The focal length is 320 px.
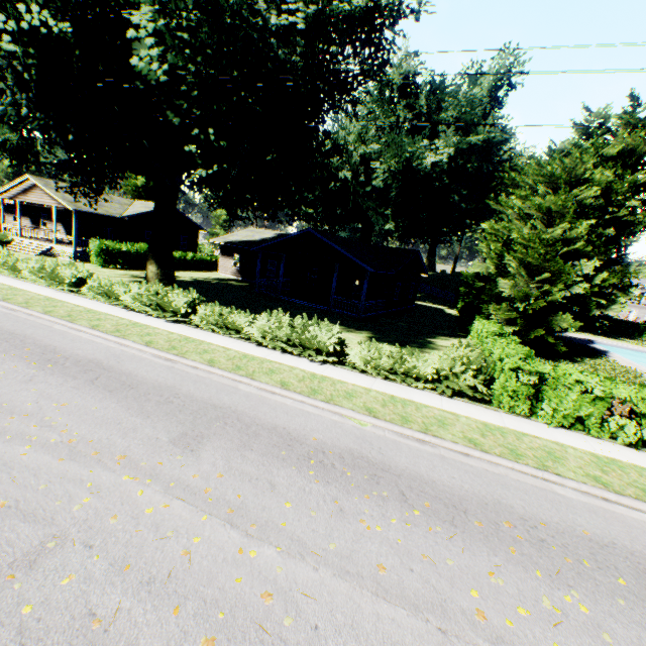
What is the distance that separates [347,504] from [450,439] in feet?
12.3

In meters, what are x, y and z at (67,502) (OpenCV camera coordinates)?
(-3.73, 2.61, 4.71)

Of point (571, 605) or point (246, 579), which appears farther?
point (571, 605)

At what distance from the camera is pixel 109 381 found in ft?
27.8

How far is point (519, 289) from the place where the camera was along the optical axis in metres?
19.7

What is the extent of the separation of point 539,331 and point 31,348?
74.7 feet

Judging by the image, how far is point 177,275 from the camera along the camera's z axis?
30844 millimetres

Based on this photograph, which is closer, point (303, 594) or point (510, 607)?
point (303, 594)

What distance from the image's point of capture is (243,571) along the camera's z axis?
411 cm

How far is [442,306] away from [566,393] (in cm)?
3345

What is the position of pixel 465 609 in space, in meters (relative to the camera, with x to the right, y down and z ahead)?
(1.81, 3.63, 4.10)

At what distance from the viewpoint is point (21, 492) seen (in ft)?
15.6

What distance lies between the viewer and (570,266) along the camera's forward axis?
1836 centimetres

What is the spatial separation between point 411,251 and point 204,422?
26987 millimetres

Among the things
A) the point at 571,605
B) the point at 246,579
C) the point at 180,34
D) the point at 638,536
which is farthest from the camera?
the point at 180,34

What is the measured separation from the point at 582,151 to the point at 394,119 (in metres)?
24.1

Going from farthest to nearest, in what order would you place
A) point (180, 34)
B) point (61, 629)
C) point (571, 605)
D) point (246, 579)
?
point (180, 34) → point (571, 605) → point (246, 579) → point (61, 629)

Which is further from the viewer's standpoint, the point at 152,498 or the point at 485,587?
the point at 152,498

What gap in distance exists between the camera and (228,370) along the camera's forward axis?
10.1 m

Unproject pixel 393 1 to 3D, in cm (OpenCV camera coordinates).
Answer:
(299, -1371, 1377)

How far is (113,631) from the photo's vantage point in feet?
10.8

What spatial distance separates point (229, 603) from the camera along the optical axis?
147 inches

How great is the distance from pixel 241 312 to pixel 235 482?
9.00m
